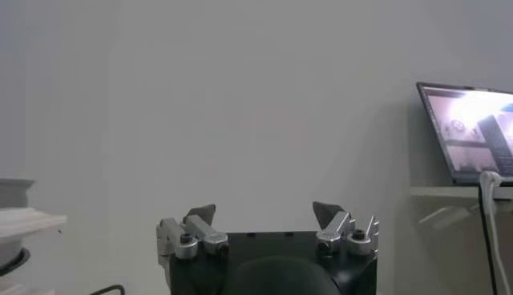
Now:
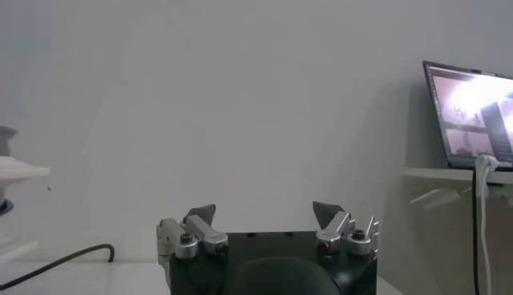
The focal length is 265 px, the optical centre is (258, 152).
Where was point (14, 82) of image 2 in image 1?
[28, 130]
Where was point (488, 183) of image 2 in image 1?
[495, 199]
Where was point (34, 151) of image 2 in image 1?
[45, 195]
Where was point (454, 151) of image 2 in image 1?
[457, 168]
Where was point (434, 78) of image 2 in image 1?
[429, 97]
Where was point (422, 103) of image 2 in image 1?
[420, 122]
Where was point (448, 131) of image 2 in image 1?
[449, 148]
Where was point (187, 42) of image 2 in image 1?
[189, 81]
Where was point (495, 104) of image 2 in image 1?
[492, 118]
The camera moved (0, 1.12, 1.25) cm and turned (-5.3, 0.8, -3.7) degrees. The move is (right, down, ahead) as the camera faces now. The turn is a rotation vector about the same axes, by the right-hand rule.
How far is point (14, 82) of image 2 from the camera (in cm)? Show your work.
Same point in image 1: (28, 130)
Lens distortion: small
Corrected for the turn = (28, 130) rotated by (5.3, -0.8, 3.7) degrees = (21, 89)
Disparity in x = 21 − 14 = 7 px, too small to triangulate
Depth ≈ 49.1 cm
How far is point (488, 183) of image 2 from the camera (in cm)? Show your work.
Same point in image 1: (495, 199)
Lens distortion: small
Corrected for the turn = (495, 199) rotated by (5.3, -0.8, 3.7) degrees = (482, 188)
Disparity in x = 482 − 488 = -6 px, too small to triangulate
Depth ≈ 43.7 cm
